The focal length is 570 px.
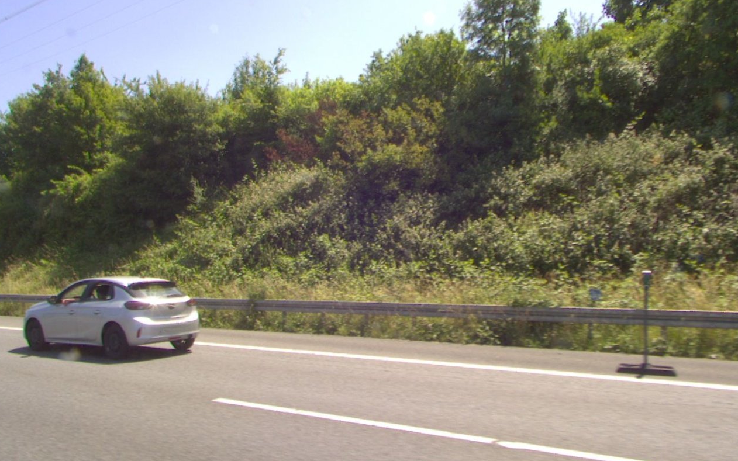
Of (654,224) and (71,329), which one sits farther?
(654,224)

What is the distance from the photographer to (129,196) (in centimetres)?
2830

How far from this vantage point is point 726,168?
52.4 feet

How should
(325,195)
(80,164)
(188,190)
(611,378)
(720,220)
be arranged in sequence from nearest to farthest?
(611,378) → (720,220) → (325,195) → (188,190) → (80,164)

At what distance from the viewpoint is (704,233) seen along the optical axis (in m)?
14.3

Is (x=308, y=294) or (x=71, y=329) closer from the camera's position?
(x=71, y=329)

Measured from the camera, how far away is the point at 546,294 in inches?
481

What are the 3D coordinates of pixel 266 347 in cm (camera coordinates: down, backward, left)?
(232, -1163, 210)

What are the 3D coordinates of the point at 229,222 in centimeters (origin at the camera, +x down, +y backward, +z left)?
(-32, -2562, 625)

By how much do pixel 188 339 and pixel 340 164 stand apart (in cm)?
1357

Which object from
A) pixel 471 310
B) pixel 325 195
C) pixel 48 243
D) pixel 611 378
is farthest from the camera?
pixel 48 243

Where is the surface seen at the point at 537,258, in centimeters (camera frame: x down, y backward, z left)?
(75, -1589, -462)

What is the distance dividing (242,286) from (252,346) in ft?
25.2

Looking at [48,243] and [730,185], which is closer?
[730,185]

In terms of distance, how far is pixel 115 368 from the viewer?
9071 millimetres

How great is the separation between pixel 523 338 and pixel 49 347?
962cm

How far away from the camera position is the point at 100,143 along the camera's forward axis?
111 ft

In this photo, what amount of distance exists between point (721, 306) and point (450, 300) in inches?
221

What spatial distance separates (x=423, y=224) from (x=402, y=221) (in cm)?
70

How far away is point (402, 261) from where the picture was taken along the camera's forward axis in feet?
59.2

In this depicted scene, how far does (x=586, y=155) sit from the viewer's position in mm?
19061

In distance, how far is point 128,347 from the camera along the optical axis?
9.91 metres

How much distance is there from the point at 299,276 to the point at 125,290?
8.94 m
